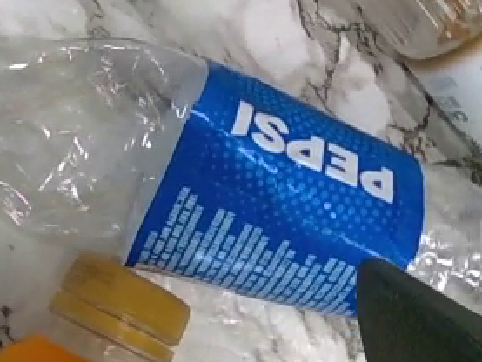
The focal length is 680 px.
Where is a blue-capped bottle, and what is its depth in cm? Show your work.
Location: (145, 154)
Edge pixels: (181, 275), (243, 76)
Span in pixels = √((243 - 181)² + (275 - 76)²) = 208 px
Physical span ≈ 6.1 cm
Depth = focal length × physical span / span in pixels = 680 × 6.1 / 208 = 19.9 cm
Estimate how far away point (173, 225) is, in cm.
19.4
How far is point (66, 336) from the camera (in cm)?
19.5
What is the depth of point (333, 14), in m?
0.247
